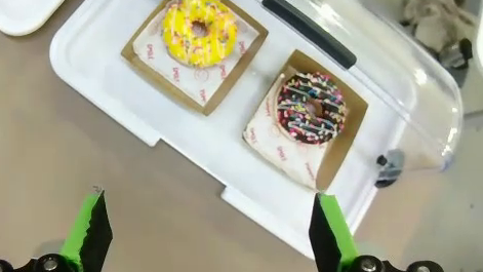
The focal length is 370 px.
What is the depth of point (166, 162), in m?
0.45
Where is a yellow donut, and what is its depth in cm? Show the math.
Pixel: (200, 29)
Opposite edges: (163, 31), (236, 31)
Size in pixels = 236 − 163 = 73 px
Actual size ≈ 9.0 cm
Distance from the camera = focal length × actual size ÷ size in pixels = 370 × 9.0 ÷ 73 = 45.6 cm
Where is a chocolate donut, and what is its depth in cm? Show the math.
Pixel: (311, 109)
Opposite edges: (311, 74), (311, 144)
Size in pixels = 144 − 74 = 70 px
Actual size ≈ 8.7 cm
Distance from the camera = focal length × actual size ÷ size in pixels = 370 × 8.7 ÷ 70 = 46.0 cm
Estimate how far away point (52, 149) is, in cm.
43.1
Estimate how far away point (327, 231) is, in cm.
11.3
